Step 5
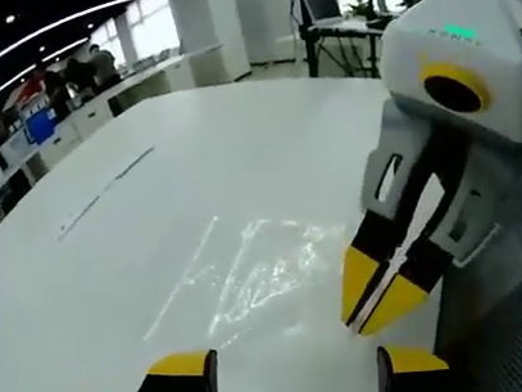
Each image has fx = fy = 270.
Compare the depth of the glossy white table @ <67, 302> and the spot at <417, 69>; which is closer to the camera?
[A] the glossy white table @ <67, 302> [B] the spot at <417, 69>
[B] the spot at <417, 69>
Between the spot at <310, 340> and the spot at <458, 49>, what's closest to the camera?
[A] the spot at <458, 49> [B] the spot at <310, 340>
[A] the spot at <458, 49>
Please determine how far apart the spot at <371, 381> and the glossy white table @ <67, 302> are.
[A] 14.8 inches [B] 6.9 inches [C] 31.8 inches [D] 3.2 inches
[A] 14.8 inches
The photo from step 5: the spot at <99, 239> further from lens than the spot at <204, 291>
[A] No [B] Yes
[B] Yes
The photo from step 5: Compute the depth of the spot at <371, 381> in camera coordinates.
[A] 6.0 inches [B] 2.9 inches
[A] 6.0 inches
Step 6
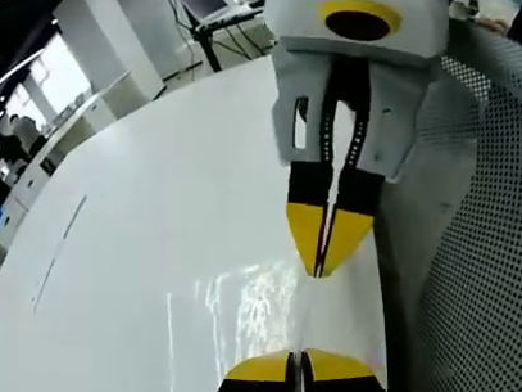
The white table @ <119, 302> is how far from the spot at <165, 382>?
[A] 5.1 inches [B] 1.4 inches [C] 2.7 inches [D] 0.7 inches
[A] 5.1 inches
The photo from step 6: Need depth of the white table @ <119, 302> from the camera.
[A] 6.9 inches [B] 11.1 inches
[B] 11.1 inches
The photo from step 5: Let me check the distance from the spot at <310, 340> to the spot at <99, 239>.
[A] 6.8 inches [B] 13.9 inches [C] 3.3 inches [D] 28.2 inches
[B] 13.9 inches
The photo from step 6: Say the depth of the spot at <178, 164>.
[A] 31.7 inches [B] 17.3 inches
[B] 17.3 inches
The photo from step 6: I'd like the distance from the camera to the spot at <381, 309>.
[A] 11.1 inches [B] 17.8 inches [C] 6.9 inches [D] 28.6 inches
[C] 6.9 inches
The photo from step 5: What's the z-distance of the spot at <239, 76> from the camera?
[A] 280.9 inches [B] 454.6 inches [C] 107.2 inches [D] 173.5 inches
[D] 173.5 inches
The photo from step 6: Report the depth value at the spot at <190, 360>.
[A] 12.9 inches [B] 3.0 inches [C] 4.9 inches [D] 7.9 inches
[D] 7.9 inches
